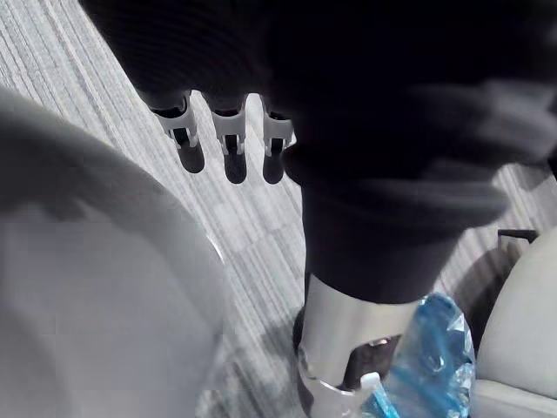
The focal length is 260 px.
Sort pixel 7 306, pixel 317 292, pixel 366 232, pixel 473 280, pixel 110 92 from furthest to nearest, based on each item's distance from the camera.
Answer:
pixel 473 280 → pixel 110 92 → pixel 7 306 → pixel 317 292 → pixel 366 232

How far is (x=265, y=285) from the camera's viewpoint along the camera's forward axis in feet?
1.829

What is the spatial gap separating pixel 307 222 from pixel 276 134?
0.238ft

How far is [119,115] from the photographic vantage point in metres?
0.481

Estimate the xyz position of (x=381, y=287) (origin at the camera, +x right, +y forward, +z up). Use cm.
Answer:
(2.6, 7.0, -1.9)

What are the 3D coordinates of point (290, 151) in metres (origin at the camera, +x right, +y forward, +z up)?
(0.002, 0.069, 0.017)

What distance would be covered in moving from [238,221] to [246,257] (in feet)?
0.252

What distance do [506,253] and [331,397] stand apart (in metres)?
1.216

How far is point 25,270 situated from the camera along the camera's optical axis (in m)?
0.162

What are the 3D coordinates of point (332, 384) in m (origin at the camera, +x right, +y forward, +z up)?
(0.019, 0.102, -0.065)

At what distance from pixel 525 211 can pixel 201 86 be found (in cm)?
151.4

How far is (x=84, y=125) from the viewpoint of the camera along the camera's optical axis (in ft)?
1.484

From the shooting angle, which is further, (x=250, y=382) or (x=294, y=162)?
(x=250, y=382)

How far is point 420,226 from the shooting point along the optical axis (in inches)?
2.30

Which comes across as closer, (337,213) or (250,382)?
(337,213)

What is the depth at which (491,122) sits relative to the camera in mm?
49

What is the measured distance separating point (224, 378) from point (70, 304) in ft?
1.274

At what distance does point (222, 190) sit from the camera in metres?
0.549

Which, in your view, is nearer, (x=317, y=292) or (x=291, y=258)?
(x=317, y=292)

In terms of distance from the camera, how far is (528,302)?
0.581 m

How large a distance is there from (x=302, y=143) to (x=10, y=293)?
198mm

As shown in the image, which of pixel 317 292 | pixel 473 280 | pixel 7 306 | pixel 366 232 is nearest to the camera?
pixel 366 232

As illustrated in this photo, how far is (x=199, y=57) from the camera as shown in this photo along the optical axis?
6.2 centimetres
